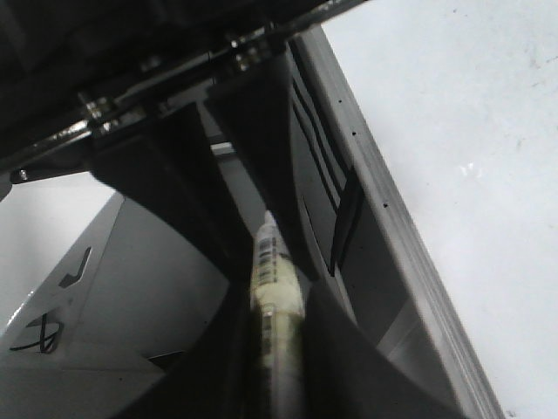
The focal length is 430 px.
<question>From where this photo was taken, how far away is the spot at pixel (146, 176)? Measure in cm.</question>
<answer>11.9 centimetres.</answer>
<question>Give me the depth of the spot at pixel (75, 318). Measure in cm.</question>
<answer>48.8 centimetres.</answer>
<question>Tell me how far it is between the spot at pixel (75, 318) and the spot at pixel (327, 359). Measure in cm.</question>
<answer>48.7 centimetres.</answer>
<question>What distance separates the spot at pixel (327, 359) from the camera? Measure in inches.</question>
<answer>3.1 inches.</answer>
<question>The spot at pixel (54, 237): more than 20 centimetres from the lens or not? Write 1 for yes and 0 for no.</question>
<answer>1</answer>
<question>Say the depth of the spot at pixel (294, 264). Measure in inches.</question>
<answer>5.1 inches.</answer>
